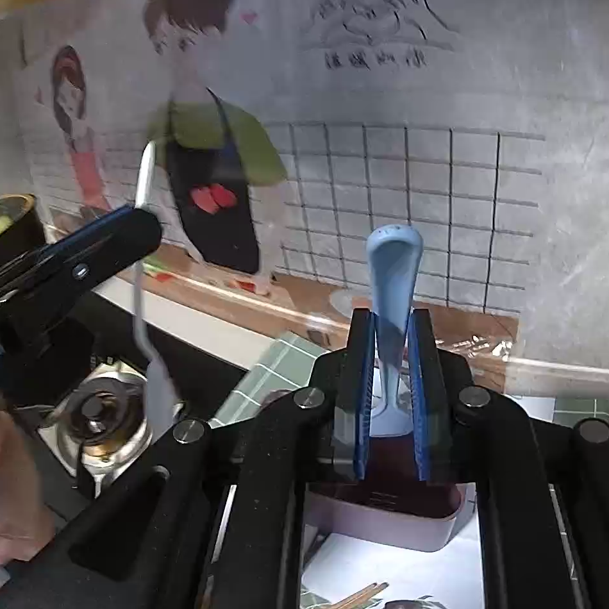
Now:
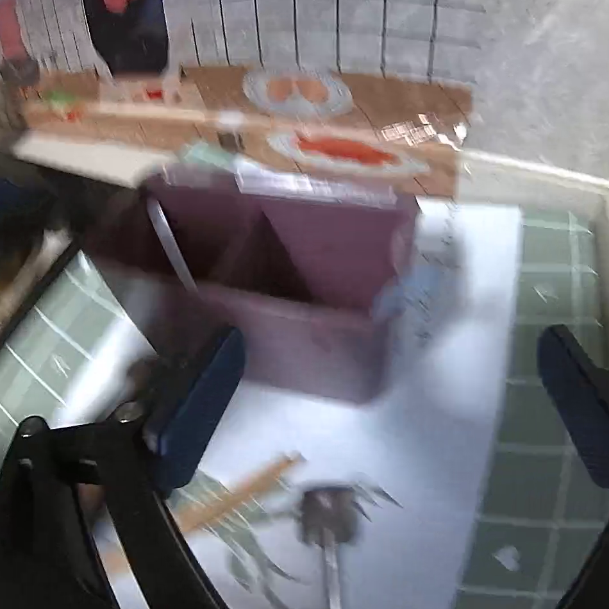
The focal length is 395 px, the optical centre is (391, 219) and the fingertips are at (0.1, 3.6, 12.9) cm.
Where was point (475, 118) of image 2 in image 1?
[520, 337]
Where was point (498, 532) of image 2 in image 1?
out of view
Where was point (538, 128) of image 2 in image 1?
[569, 341]
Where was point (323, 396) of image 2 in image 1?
[402, 547]
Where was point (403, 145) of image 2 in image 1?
[463, 355]
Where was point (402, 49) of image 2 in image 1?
[463, 288]
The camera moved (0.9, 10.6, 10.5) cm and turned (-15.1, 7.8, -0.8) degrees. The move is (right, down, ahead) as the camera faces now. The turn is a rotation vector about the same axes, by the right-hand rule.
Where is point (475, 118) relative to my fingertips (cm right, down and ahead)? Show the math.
Match in image 1: (520, 337)
Lens distortion: too large to triangulate
Depth: about 32.9 cm
Right of the camera: about 7.3 cm
Down from the camera: about -8.7 cm
Offset = (right, down, depth) - fingertips = (7.3, -8.7, 32.9) - (0.1, 3.6, 12.9) = (7.2, -12.3, 20.0) cm
Between the fingers? no
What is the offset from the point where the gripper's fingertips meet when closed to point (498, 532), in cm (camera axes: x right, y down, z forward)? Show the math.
Match in image 1: out of view, so can't triangulate
Depth: about 16.8 cm
Right of the camera: about 6.2 cm
Down from the camera: about 18.1 cm
Offset = (right, down, depth) - fingertips = (6.2, 18.1, 16.8) - (0.1, 3.6, 12.9) = (6.1, 14.5, 3.9) cm
Between the fingers? no
